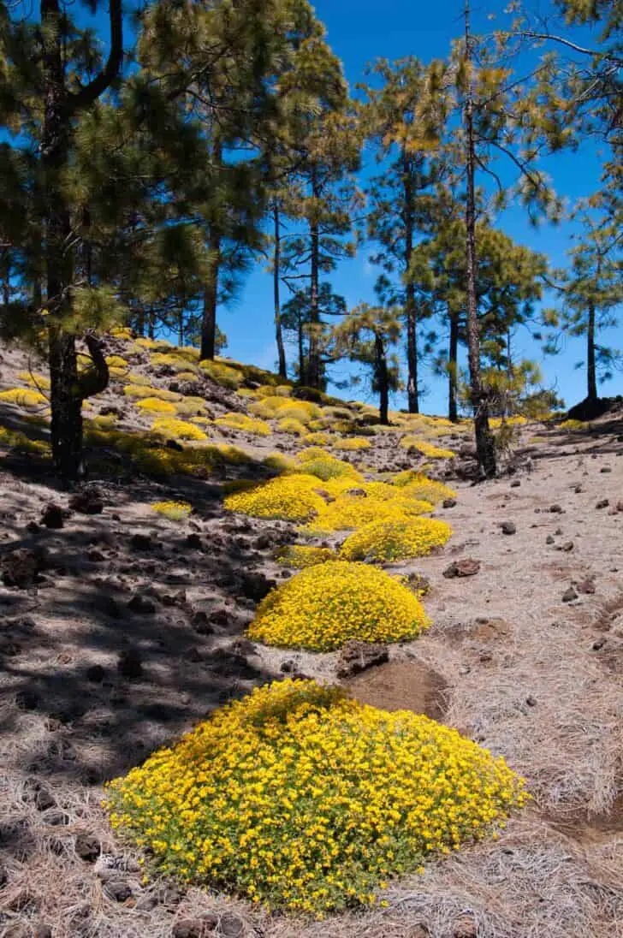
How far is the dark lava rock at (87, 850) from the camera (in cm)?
358.5
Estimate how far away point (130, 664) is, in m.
5.50
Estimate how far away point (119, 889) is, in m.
3.40
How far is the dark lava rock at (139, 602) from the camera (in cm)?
681.2
